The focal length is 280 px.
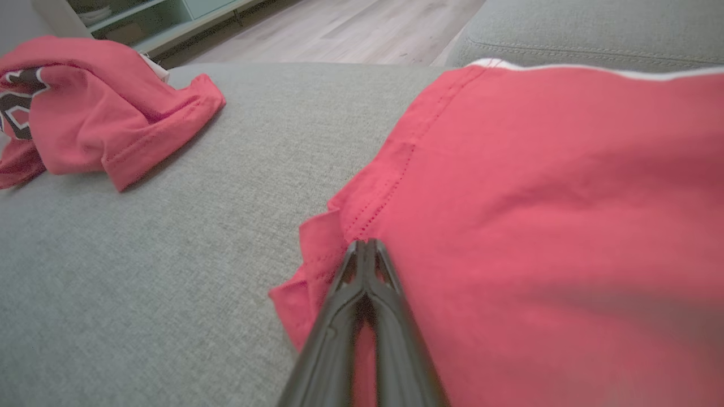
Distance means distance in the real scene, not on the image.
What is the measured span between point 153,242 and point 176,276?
3.2 cm

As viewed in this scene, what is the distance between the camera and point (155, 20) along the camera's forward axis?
5.208ft

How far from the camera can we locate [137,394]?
0.095 meters

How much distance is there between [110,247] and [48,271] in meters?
0.041

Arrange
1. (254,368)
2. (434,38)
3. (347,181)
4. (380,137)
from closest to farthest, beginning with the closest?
(254,368) → (347,181) → (380,137) → (434,38)

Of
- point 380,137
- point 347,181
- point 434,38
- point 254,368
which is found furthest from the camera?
point 434,38

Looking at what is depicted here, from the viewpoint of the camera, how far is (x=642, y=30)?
27.3cm

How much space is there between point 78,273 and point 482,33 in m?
0.464

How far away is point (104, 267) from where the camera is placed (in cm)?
13.6

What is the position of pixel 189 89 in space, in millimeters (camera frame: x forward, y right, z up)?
(279, -175, 140)

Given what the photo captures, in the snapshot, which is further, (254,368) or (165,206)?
(165,206)

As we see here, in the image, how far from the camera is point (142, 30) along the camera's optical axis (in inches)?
61.16

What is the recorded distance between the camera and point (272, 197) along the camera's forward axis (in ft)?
0.466

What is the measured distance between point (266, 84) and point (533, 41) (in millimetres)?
309

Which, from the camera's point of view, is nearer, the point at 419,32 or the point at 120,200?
the point at 120,200

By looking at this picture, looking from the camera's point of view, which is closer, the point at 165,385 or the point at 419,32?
the point at 165,385

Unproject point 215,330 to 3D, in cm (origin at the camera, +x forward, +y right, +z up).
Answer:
(10.3, -5.4, -3.9)

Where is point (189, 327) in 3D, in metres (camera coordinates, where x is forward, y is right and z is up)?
(0.106, -0.066, -0.039)

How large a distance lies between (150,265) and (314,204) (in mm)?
83

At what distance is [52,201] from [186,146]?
10.7 centimetres

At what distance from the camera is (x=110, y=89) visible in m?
0.187

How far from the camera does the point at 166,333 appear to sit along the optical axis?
10.6 centimetres

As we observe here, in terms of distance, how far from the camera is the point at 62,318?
0.123 m
